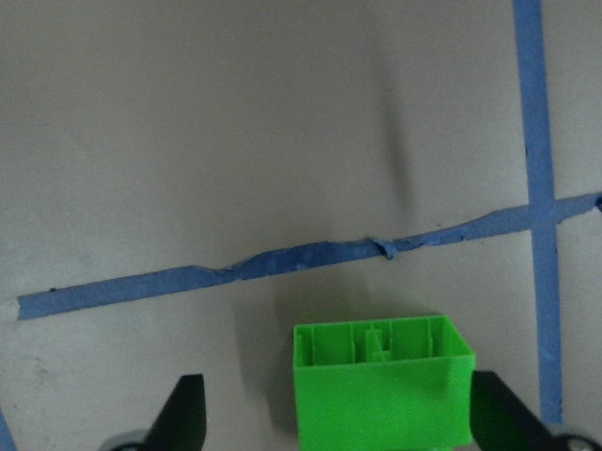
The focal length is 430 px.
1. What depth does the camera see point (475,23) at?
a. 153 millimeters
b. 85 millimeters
a.
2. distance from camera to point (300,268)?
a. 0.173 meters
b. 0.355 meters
a.
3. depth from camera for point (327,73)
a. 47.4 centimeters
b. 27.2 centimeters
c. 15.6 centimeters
c.
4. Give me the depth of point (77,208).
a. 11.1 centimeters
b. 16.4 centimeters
b.
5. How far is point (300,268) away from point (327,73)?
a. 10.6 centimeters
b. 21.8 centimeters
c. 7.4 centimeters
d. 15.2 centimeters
c.
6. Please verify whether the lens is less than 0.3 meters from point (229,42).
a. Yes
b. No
a.
